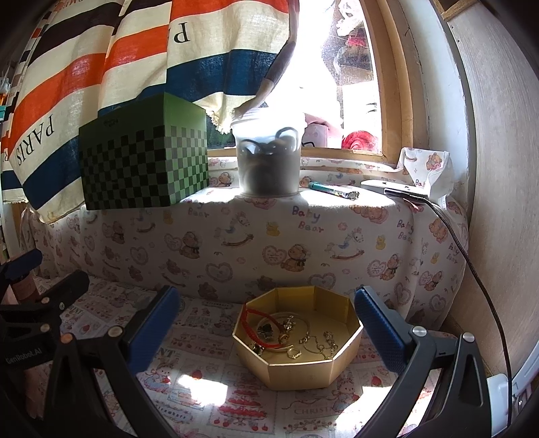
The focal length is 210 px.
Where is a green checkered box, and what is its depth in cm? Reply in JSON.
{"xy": [143, 154], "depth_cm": 19.4}
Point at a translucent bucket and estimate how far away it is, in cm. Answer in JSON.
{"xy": [268, 135], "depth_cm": 21.4}
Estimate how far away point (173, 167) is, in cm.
21.3
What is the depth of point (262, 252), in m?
0.246
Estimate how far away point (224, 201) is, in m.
0.231
